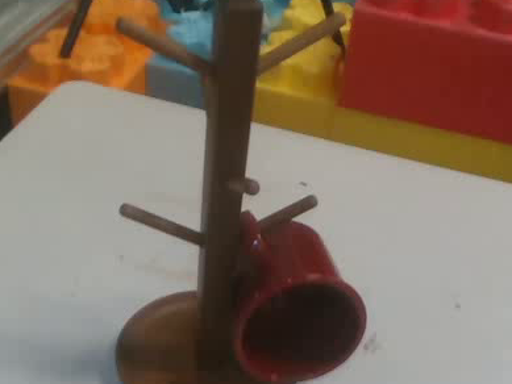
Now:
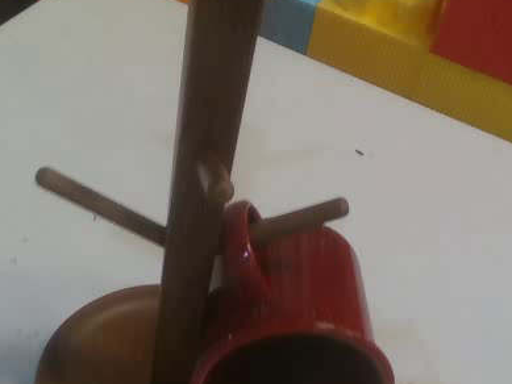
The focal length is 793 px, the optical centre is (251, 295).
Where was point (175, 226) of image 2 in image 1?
[211, 229]
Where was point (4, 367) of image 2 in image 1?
[87, 364]
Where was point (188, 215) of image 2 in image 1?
[218, 218]
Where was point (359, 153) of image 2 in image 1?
[304, 184]
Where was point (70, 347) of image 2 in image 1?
[132, 341]
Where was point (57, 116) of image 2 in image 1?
[73, 190]
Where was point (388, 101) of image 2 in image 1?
[316, 144]
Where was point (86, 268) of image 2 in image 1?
[125, 292]
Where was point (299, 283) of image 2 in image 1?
[292, 256]
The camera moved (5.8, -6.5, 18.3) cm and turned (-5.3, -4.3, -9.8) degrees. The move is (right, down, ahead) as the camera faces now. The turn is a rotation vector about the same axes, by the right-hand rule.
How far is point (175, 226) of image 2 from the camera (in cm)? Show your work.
In image 1: (211, 229)
Lens distortion: small
With the camera's turn undone = (211, 229) rotated by (5.3, 4.3, 9.8) degrees = (288, 154)
Parallax in x = 288 − 175 = 113 px
Pixels from centre = 288 − 251 = 37 px
Depth = (focal length × move right − pixels from centre × move ahead) ÷ parallax = (793 × 5.8 − 37 × 18.3) ÷ 113 = (4599.4 − 677.1) ÷ 113 = 3922.3 ÷ 113 = 34.7 cm
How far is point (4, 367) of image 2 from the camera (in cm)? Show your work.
In image 1: (87, 364)
Lens distortion: small
With the camera's turn undone = (87, 364) rotated by (5.3, 4.3, 9.8) degrees = (145, 267)
Parallax in x = 145 − 4 = 141 px
Pixels from centre = 145 − 251 = -106 px
Depth = (focal length × move right − pixels from centre × move ahead) ÷ parallax = (793 × 5.8 − (-106) × 18.3) ÷ 141 = (4599.4 − (-1939.8)) ÷ 141 = 6539.2 ÷ 141 = 46.4 cm
